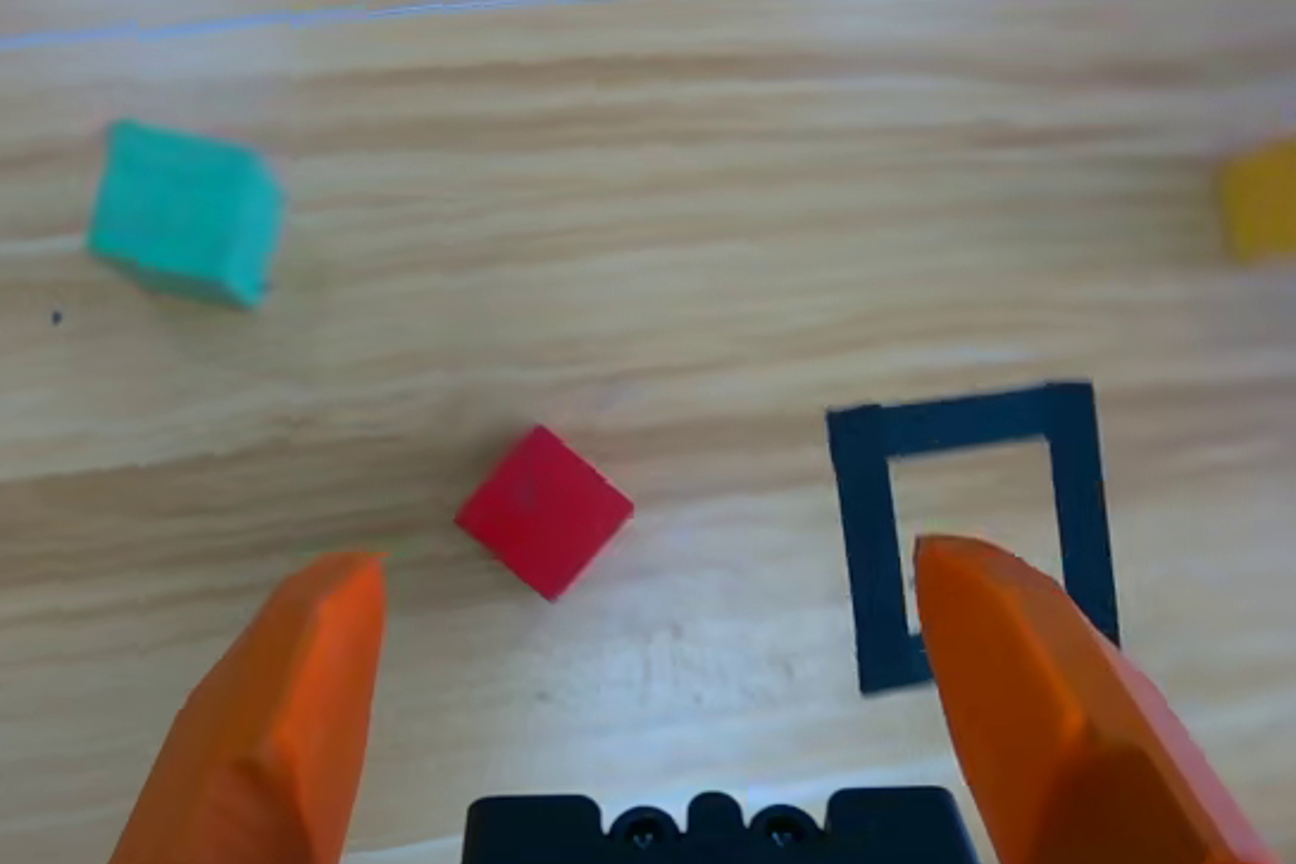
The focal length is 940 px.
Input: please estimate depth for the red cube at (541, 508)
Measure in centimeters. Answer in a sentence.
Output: Seen from the camera, the red cube at (541, 508) lies at a depth of 28.4 cm.
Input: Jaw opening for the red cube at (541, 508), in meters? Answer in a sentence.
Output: The real width of the red cube at (541, 508) is roughly 0.040 m.
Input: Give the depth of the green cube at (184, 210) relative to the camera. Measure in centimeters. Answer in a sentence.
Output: The camera is separated from the green cube at (184, 210) by 27.2 cm.
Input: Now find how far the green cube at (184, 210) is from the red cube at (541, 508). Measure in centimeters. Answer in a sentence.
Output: As the crow flies, the red cube at (541, 508) to the green cube at (184, 210) is 13.6 cm.
